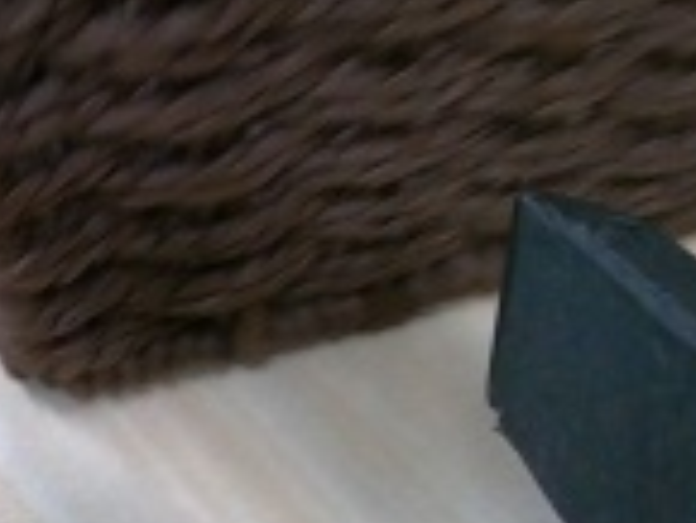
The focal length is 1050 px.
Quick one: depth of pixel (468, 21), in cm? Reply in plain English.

Pixel (468, 21) lies at roughly 12.3 cm from the camera.

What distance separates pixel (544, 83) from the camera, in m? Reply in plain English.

Seen from the camera, pixel (544, 83) lies at a depth of 0.137 m.

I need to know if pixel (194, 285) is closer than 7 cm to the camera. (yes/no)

No.

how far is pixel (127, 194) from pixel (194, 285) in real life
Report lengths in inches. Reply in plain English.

The direct distance between pixel (194, 285) and pixel (127, 194) works out to 0.9 in.

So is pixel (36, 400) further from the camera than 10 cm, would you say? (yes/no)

Yes.

